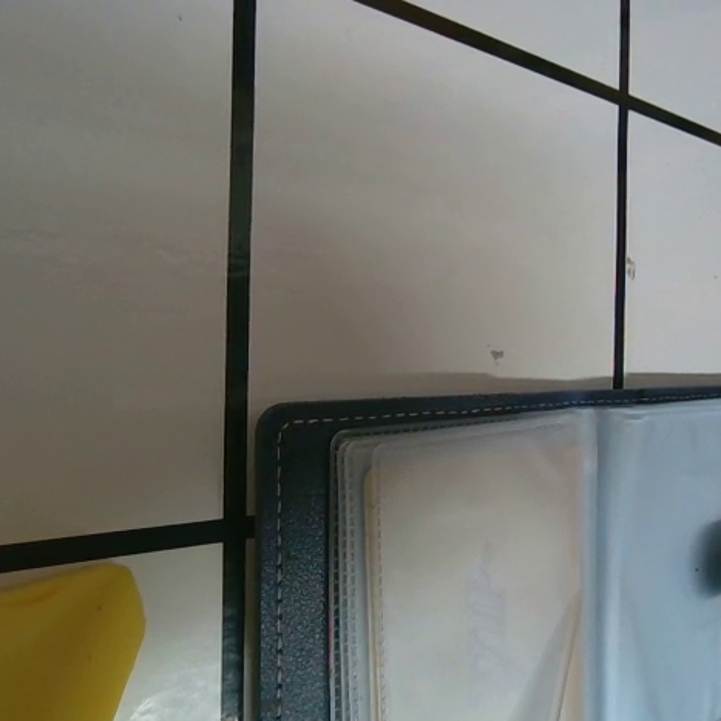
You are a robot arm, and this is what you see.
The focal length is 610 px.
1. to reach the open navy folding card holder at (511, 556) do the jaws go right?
Yes.
